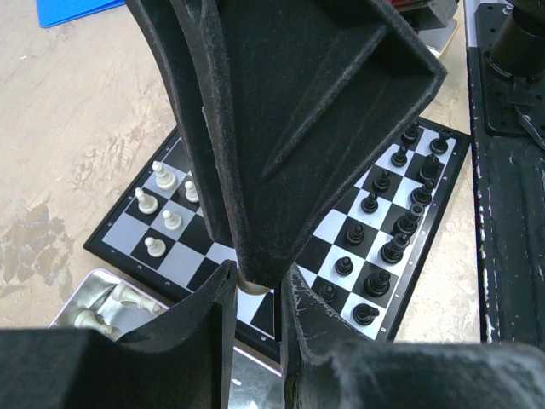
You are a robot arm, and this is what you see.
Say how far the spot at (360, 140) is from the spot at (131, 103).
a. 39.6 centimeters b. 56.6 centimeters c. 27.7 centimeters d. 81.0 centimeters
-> a
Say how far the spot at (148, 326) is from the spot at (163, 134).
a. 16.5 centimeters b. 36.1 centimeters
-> b
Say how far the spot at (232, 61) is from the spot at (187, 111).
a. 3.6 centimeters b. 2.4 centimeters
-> a
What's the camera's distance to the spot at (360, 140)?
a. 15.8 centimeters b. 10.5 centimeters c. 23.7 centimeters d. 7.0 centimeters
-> b
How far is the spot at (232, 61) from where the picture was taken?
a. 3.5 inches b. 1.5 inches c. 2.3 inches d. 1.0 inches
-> a
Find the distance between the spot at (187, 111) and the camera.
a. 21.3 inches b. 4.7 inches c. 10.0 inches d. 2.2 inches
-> b
